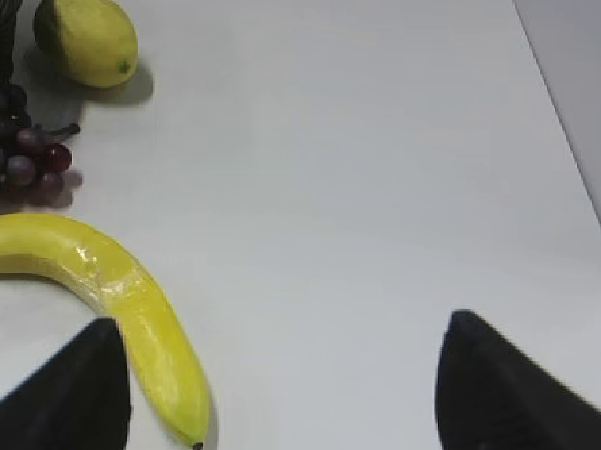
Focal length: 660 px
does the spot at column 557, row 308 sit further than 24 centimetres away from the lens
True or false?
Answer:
True.
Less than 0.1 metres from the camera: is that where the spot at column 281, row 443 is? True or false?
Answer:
False.
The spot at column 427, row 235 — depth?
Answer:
About 43.5 centimetres.
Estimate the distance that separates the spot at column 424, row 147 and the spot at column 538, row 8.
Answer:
About 19.9 centimetres.
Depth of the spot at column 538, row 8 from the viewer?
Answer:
About 58.4 centimetres.
